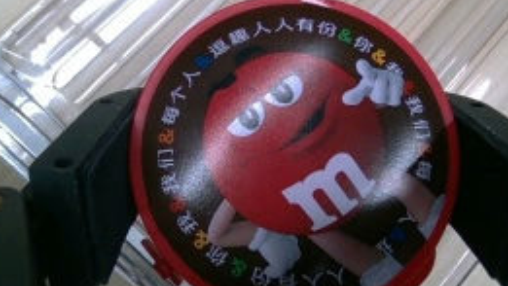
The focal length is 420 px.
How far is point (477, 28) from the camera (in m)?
0.19
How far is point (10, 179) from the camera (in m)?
0.16
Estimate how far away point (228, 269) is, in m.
0.07
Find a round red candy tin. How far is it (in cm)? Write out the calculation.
Position in the image: (294, 156)
Endpoints: (131, 158), (456, 158)
Size in the image = 456 - 131 = 325 px
Real size ≈ 5.7 cm
Depth = focal length · real size / size in the image = 420 · 5.7 / 325 = 7.4 cm
